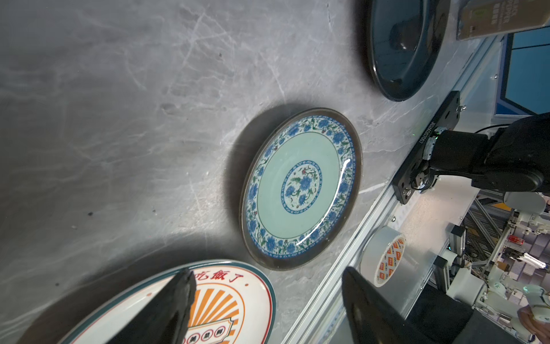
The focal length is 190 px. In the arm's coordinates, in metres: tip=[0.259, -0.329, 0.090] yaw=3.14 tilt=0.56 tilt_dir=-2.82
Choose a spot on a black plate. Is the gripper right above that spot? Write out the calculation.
Black plate: pixel (405, 24)
Spot straight below the gripper: (218, 210)
Offset right in the picture ~ 0.220 m
Offset up in the picture ~ 0.155 m
Picture right, in the arm's axes = (cos(yaw), sin(yaw)) = (cos(3.14), sin(3.14)) = (-1.000, 0.002)
Picture up, in the arm's axes = (-sin(yaw), cos(yaw)) = (-0.002, -1.000)
Move = offset right * picture right + offset up * picture up = 0.220 * (-1.000, 0.002) + 0.155 * (-0.002, -1.000) = (-0.220, -0.155) m
Target = tip + move = (0.259, -0.329) + (-0.220, -0.155) = (0.039, -0.484) m
Length of the move = sqrt((-0.220)**2 + (-0.155)**2) = 0.269 m
Lined up (within 0.02 m)? 0.269 >= 0.02, so no
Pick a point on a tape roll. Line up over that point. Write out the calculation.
Tape roll: pixel (384, 248)
Spot straight below the gripper: (218, 210)
Offset right in the picture ~ 0.245 m
Offset up in the picture ~ -0.122 m
Picture right, in the arm's axes = (cos(yaw), sin(yaw)) = (cos(3.14), sin(3.14)) = (-1.000, 0.002)
Picture up, in the arm's axes = (-sin(yaw), cos(yaw)) = (-0.002, -1.000)
Move = offset right * picture right + offset up * picture up = 0.245 * (-1.000, 0.002) + (-0.122) * (-0.002, -1.000) = (-0.245, 0.122) m
Target = tip + move = (0.259, -0.329) + (-0.245, 0.122) = (0.014, -0.207) m
Length of the move = sqrt((-0.245)**2 + 0.122**2) = 0.274 m
Lined up already (within 0.02 m)? 0.274 >= 0.02, so no
